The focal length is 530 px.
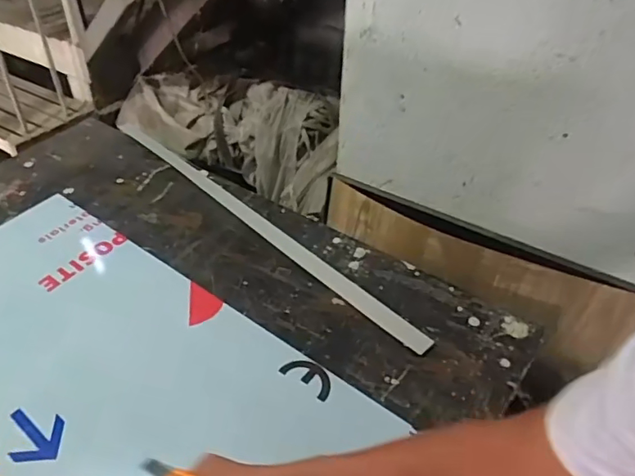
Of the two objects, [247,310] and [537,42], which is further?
[247,310]

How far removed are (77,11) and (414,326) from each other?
1.216 metres

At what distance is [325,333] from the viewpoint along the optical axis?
853 millimetres

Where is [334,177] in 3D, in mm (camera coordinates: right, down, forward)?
(32, -122, 1062)

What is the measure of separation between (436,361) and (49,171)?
959 mm

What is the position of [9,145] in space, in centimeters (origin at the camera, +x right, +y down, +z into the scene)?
(-83.7, -25.0, 137.2)

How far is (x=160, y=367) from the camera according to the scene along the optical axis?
81.4cm

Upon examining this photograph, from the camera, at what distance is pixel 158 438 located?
73.2cm

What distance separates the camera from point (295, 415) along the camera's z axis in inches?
29.69

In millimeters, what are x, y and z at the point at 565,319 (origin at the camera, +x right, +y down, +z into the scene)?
(413, 136, 920)

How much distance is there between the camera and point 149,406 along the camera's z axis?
0.757 m

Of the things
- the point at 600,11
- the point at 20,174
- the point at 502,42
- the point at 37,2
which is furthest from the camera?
the point at 37,2

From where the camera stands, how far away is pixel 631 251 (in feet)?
2.803

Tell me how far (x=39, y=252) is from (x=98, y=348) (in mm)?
284

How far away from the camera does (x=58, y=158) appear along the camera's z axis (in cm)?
123.1

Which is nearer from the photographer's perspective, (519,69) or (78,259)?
(519,69)

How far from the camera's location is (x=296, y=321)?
2.841 feet

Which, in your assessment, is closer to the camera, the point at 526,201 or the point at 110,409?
the point at 110,409

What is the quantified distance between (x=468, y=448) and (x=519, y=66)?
0.558 meters

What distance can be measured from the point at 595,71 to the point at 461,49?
182mm

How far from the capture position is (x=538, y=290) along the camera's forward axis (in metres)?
0.915

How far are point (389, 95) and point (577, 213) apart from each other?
35.7 centimetres

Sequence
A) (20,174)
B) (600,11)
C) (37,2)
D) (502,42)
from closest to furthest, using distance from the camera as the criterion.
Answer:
(600,11) < (502,42) < (20,174) < (37,2)
